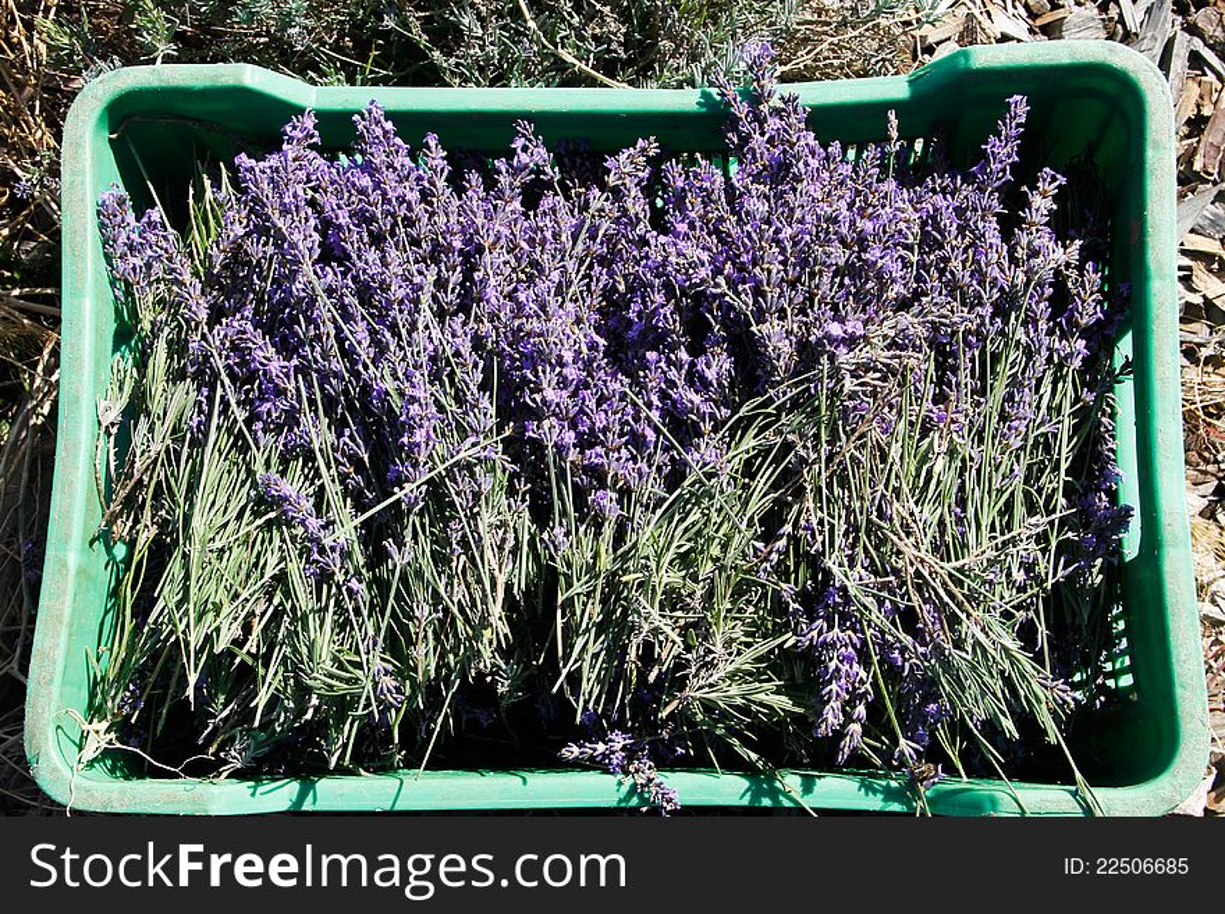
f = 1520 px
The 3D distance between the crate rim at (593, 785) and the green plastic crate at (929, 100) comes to 40.6 cm.
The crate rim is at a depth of 78.9 cm.
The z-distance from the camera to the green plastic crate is 82.3 cm.
